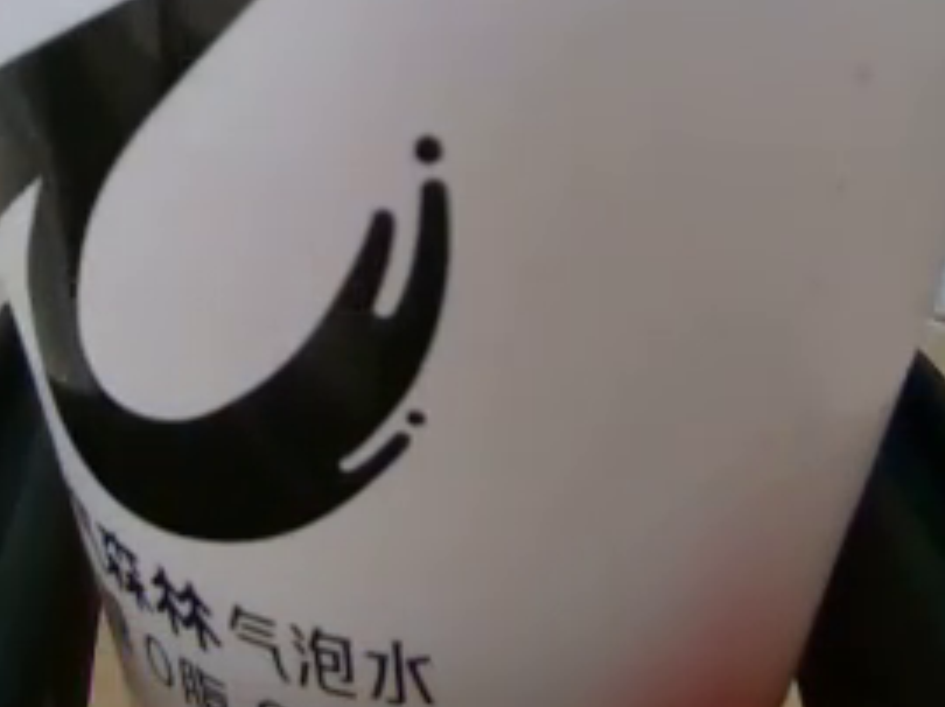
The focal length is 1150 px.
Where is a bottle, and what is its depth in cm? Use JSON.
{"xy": [523, 166], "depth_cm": 5.8}
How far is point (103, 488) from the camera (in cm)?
7.7
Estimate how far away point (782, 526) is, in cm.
7.4
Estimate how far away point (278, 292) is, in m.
0.063
